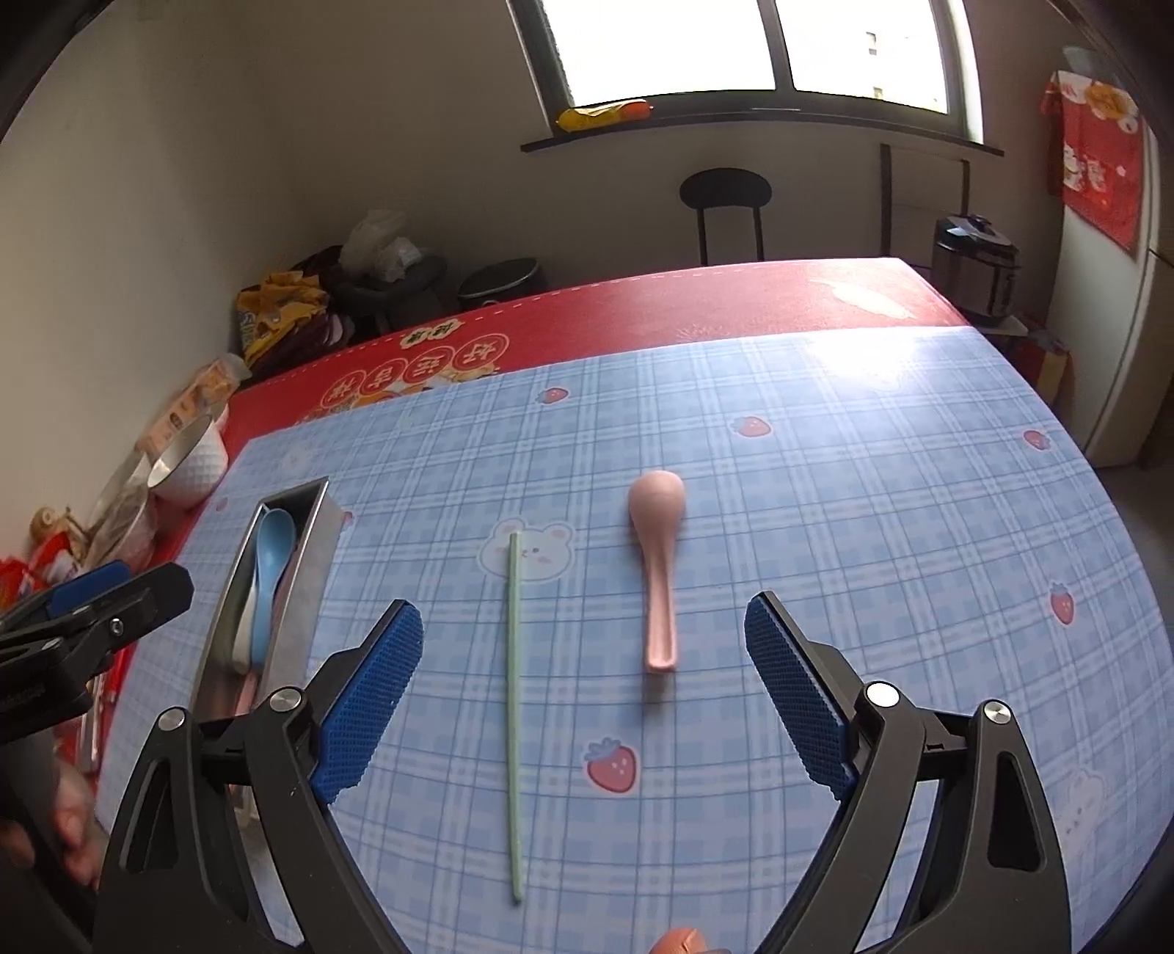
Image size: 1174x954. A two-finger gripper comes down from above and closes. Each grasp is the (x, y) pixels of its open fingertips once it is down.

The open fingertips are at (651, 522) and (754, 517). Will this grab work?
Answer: No

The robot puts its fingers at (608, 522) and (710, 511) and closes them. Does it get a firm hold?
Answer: Yes

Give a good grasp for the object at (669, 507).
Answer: [[616, 536], [695, 538]]

